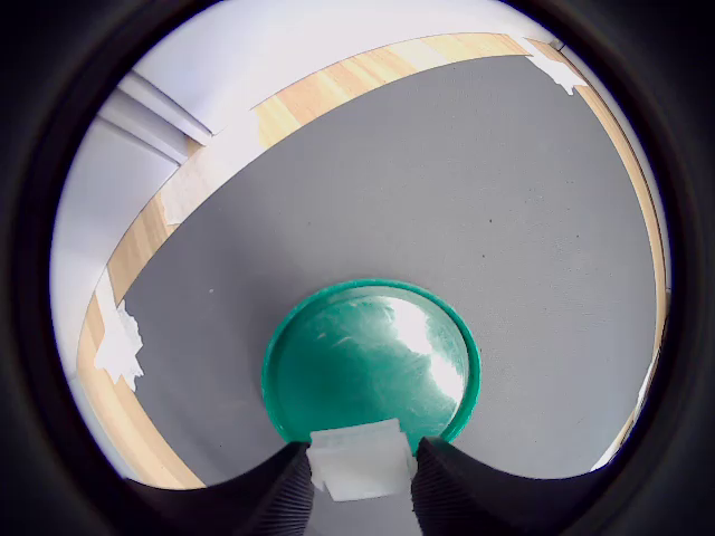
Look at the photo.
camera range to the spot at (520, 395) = 4.6 in
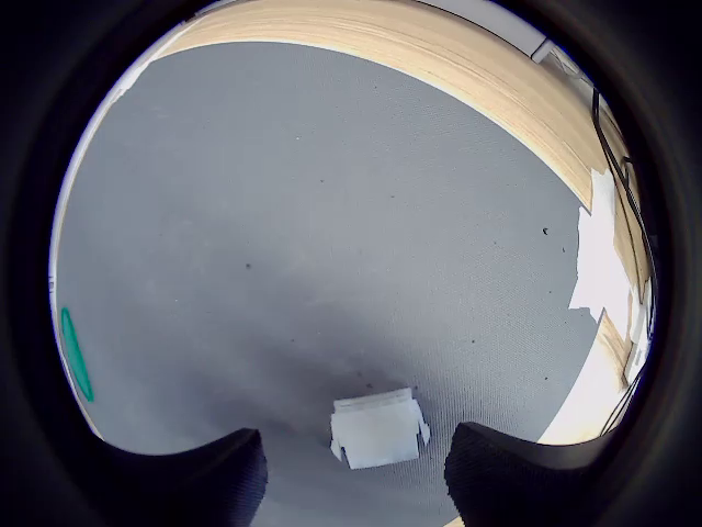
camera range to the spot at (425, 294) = 3.5 in
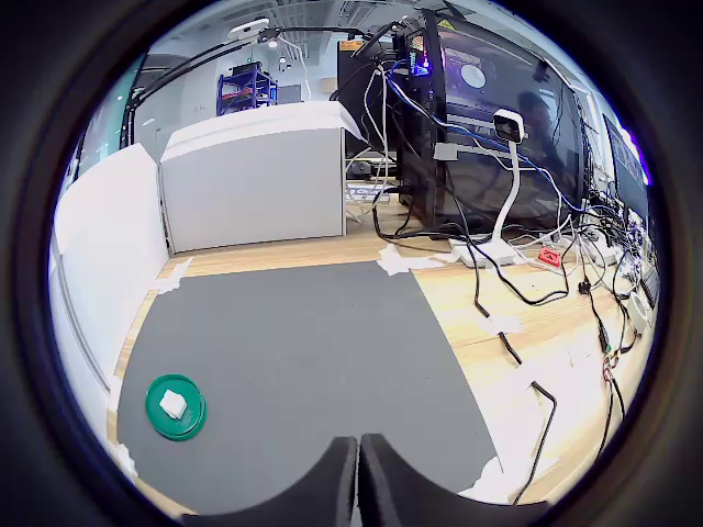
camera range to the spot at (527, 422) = 7.8 in
